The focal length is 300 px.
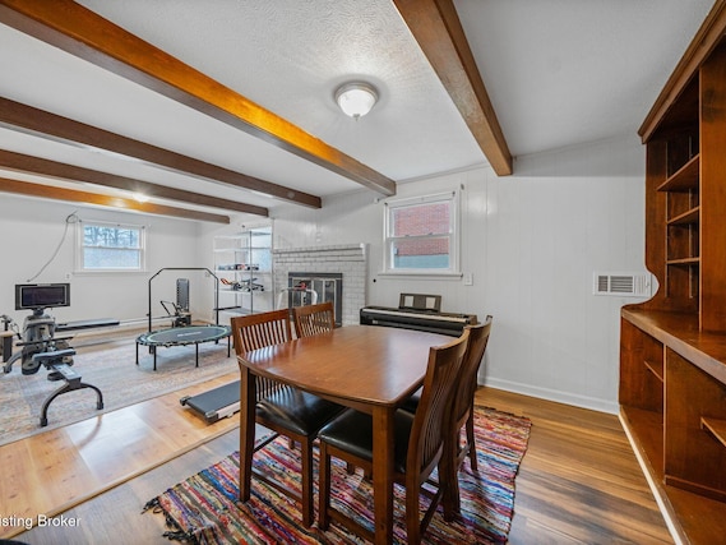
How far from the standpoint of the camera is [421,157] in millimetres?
3107

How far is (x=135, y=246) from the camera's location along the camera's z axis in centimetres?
595

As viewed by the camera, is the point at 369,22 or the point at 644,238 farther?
the point at 644,238

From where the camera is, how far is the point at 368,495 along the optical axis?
5.54 ft

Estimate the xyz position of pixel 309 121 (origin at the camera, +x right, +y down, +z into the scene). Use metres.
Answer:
(-0.42, -1.16, 2.31)

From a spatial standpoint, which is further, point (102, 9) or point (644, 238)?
point (644, 238)

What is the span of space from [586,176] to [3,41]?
403 cm

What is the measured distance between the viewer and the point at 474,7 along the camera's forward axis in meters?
1.33

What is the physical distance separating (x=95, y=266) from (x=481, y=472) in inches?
271

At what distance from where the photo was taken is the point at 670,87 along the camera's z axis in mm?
1891

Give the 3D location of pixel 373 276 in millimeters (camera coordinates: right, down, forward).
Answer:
(117, 53, 4143)

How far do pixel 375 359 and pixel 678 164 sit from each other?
2.63m

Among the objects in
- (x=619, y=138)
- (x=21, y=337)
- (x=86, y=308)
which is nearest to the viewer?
(x=619, y=138)

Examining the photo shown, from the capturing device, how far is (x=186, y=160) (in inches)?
118

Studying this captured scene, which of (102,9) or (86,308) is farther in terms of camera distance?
(86,308)

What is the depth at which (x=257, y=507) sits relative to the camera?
1586 mm

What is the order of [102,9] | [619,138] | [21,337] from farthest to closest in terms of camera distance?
[21,337], [619,138], [102,9]

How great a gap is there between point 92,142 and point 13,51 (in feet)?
2.89

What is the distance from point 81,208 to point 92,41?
5514 mm

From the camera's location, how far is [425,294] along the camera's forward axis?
3675 mm

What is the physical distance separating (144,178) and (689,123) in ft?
17.2

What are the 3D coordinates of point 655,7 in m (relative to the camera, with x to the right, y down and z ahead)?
(1.24, -1.14, 1.37)

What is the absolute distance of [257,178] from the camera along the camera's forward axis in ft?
12.5
